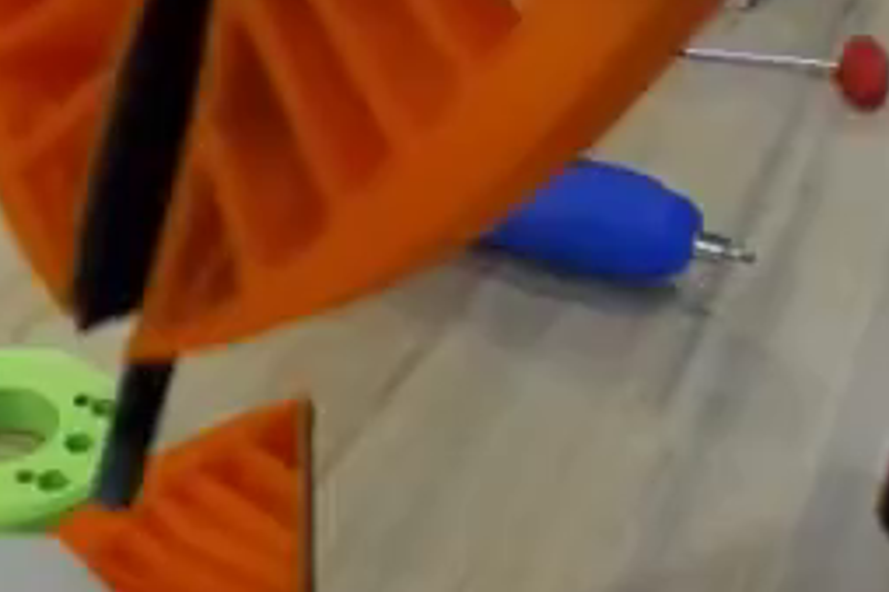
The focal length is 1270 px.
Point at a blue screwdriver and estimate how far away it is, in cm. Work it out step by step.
Location: (603, 225)
Endpoints: (612, 279), (633, 172)
Span in pixels = √((633 − 612)² + (279 − 172)²) = 109 px
Actual span ≈ 4.3 cm
Depth = focal length × actual span / span in pixels = 1270 × 4.3 / 109 = 50.1 cm
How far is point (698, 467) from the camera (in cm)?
44.3
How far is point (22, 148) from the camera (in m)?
0.139
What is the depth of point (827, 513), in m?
0.427
